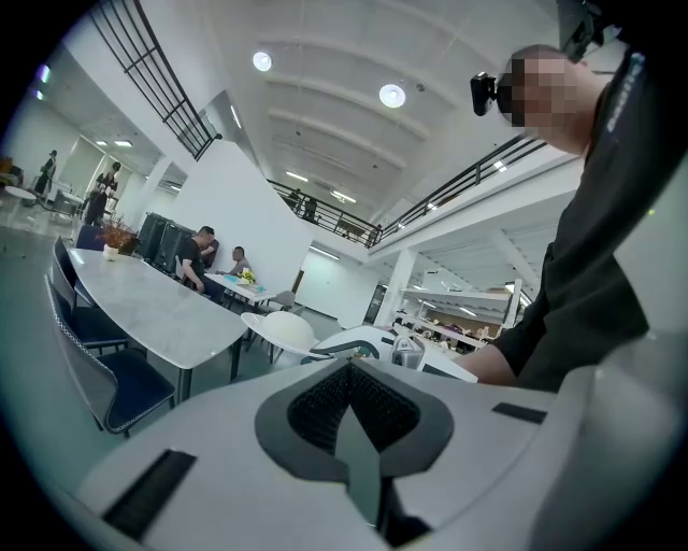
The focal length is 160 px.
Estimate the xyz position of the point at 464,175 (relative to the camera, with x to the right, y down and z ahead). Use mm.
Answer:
(1941, -1673, 2059)

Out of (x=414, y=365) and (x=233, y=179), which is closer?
(x=414, y=365)

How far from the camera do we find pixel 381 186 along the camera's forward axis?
233.36 inches

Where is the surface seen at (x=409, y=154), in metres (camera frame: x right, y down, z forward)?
(2.008, -3.976, 4.305)

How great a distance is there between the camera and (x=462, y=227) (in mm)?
1654

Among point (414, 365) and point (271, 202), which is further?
point (271, 202)

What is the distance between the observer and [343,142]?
4.522 m

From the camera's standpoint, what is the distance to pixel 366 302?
5722 millimetres

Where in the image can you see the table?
(141, 301)

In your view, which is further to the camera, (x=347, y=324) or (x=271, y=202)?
(x=347, y=324)

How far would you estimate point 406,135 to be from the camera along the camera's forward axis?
12.111 feet

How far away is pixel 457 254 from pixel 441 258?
0.531 m

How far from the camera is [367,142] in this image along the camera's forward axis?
4.342 meters

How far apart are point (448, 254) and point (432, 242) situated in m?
0.907

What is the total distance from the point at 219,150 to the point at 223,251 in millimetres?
2911

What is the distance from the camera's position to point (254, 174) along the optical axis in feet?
10.306

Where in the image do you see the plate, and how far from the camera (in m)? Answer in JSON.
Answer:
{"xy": [285, 327], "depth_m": 0.223}

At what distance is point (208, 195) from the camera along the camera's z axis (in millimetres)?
2958

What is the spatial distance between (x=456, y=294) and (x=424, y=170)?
4.016 meters
